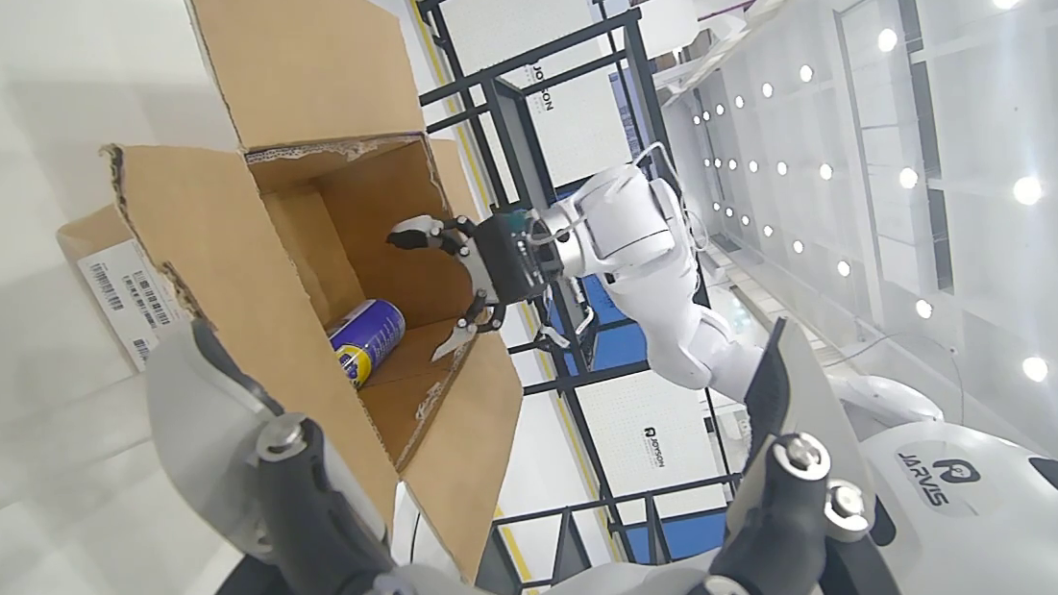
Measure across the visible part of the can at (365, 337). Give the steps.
Real span ≈ 6.0 cm
Endpoints: (346, 317), (386, 358)
Apparent span = sqrt((386 - 346)^2 + (358 - 317)^2) = 57 px
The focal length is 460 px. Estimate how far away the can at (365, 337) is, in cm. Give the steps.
Depth = focal length * real span / apparent span = 460 * 6.0 / 57 = 48.4 cm
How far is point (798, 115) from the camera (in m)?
5.210
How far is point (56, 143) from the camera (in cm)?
29.2
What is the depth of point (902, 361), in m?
4.669
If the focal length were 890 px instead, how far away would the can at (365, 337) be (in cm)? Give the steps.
Depth = focal length * real span / apparent span = 890 * 6.0 / 57 = 93.7 cm
